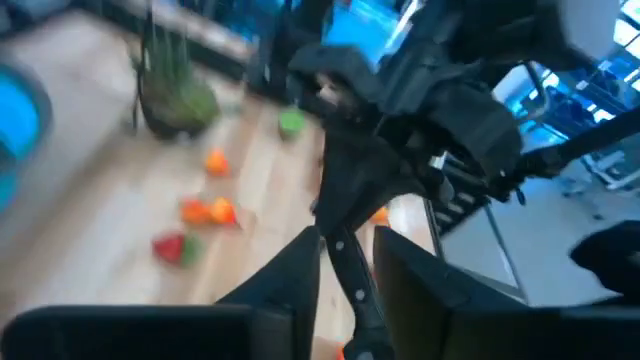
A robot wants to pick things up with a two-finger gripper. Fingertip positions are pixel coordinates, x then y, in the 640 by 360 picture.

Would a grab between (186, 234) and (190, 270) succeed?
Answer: Yes

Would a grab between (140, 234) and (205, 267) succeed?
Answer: Yes

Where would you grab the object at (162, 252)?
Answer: [[138, 256], [207, 247]]

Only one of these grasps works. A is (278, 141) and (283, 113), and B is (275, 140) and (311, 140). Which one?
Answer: A

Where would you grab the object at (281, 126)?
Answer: [[272, 121], [304, 138]]

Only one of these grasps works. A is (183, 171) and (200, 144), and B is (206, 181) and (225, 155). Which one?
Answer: B

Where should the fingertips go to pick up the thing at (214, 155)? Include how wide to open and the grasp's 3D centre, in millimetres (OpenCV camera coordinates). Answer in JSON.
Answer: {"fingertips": [[204, 155], [227, 178]], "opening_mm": 50, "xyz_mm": [-153, -24, 467]}

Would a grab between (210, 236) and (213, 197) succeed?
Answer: Yes

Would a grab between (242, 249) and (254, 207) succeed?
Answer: No

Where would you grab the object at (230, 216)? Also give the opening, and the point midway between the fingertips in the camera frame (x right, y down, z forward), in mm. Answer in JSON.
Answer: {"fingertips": [[208, 230], [210, 201]], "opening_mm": 45, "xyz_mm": [-142, 41, 410]}

